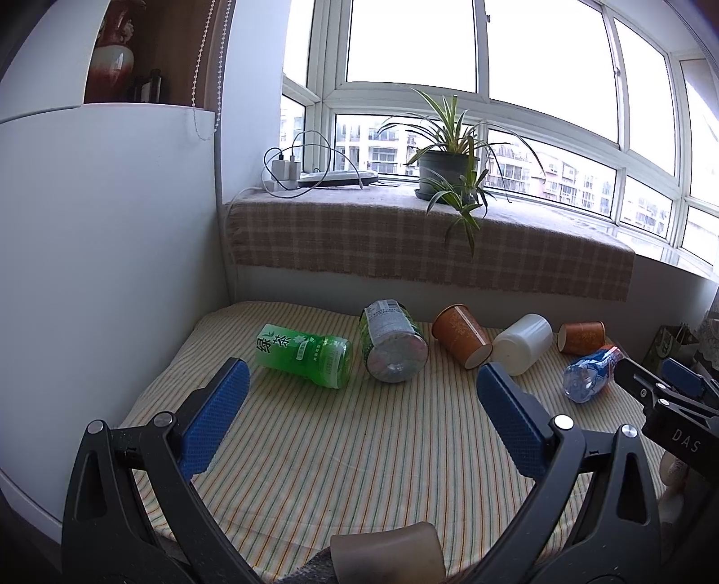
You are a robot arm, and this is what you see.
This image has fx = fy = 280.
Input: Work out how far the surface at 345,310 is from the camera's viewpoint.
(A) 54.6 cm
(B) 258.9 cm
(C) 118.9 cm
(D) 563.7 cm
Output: A
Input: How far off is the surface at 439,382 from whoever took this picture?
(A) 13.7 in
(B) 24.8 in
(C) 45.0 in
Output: A
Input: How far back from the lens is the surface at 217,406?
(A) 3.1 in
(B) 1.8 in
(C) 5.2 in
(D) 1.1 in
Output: A
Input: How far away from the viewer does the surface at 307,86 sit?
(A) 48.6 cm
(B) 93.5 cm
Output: B
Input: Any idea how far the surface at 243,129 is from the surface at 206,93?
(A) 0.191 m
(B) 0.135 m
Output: B
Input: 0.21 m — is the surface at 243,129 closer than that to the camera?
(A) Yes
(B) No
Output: B
